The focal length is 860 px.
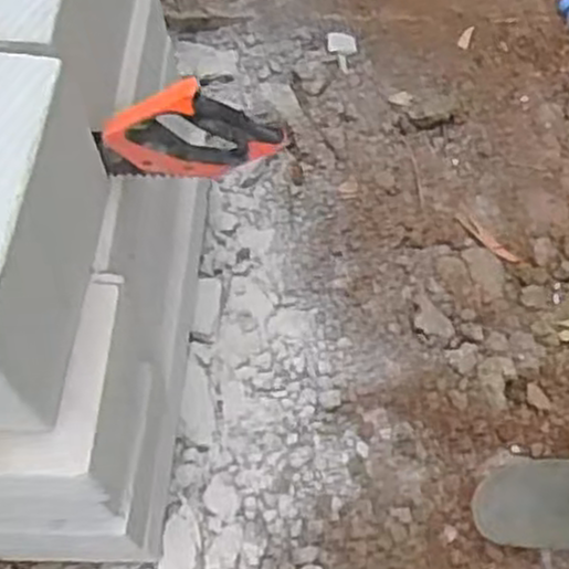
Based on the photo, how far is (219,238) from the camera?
1333mm

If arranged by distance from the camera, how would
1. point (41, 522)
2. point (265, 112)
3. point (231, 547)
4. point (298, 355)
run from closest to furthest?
point (41, 522) → point (231, 547) → point (298, 355) → point (265, 112)

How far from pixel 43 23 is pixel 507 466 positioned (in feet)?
2.518

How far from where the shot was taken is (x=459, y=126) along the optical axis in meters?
1.409

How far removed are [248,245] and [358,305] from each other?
0.198m

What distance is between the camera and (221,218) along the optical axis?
1353mm

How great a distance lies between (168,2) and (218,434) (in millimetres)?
737

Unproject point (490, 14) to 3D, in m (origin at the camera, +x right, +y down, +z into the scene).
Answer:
(0.368, -0.484, 1.489)

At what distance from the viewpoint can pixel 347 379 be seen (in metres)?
1.206

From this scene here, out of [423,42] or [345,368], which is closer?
[345,368]

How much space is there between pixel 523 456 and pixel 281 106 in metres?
0.664

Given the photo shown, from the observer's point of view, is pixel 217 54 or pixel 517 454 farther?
pixel 217 54

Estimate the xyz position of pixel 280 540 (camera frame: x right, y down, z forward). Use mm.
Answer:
(-2, 315, 1111)

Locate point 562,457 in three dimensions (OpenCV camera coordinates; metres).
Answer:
(0.365, 0.227, 1.120)

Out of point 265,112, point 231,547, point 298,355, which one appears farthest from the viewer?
point 265,112

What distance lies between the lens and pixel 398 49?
4.780 feet

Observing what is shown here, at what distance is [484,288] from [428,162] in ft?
0.821

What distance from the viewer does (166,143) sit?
0.848 metres

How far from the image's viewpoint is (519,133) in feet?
4.597

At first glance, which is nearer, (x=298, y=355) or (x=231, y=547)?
(x=231, y=547)

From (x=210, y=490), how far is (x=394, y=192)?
1.729ft

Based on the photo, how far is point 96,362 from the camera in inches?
31.92

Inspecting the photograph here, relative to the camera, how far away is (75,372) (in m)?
0.795
